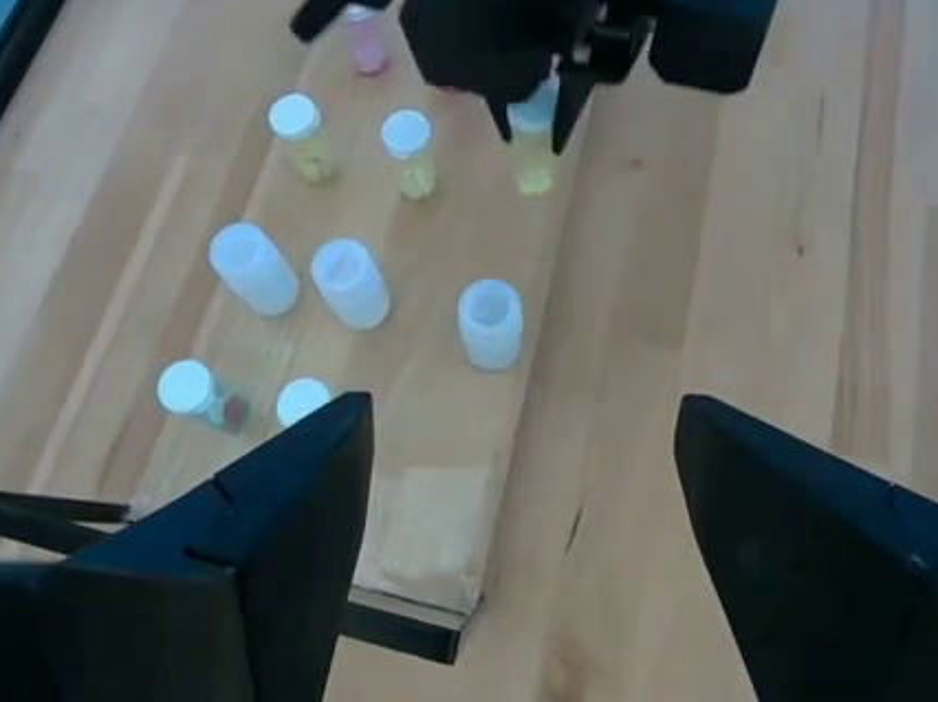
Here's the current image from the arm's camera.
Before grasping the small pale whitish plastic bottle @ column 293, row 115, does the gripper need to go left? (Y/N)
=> Y
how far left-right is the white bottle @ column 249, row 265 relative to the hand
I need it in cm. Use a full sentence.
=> The lateral move that lines the hand up with the white bottle @ column 249, row 265 is 12.1 centimetres to the left.
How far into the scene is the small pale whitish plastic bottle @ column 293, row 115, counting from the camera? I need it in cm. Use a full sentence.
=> Along the camera's viewing axis, the small pale whitish plastic bottle @ column 293, row 115 is 39.7 centimetres out.
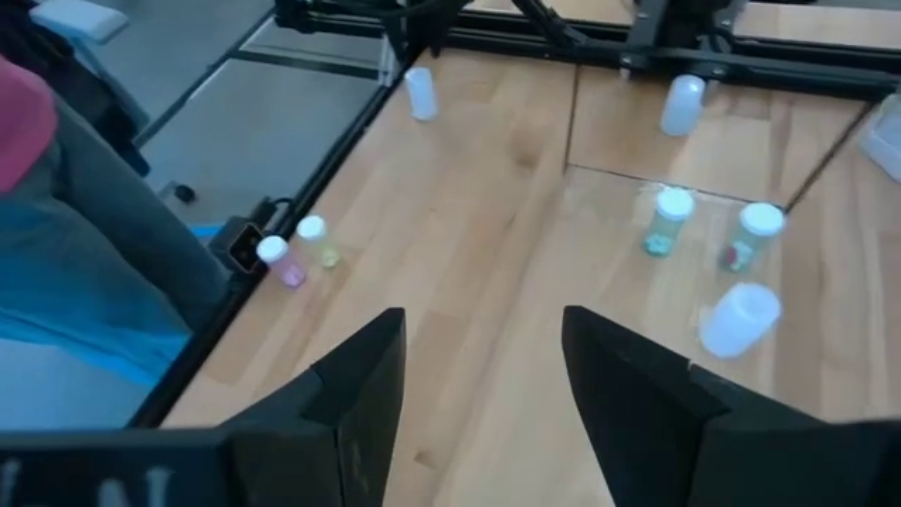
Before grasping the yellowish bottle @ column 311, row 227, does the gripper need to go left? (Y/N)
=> Y
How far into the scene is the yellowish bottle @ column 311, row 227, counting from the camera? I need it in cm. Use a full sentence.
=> Along the camera's viewing axis, the yellowish bottle @ column 311, row 227 is 44.7 centimetres out.
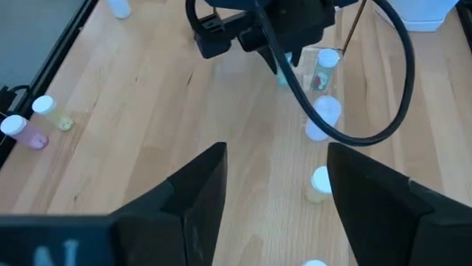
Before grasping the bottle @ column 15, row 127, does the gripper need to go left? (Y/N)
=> Y
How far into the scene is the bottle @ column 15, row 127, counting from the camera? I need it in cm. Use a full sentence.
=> Along the camera's viewing axis, the bottle @ column 15, row 127 is 37.1 centimetres out.
